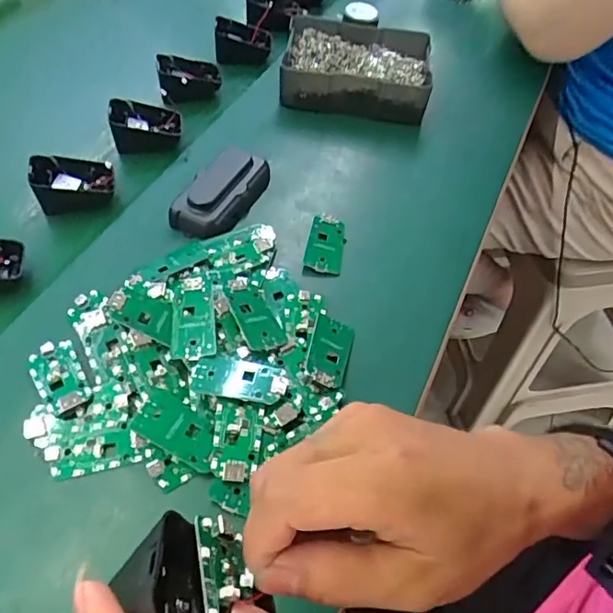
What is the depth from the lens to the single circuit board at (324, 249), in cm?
46.9
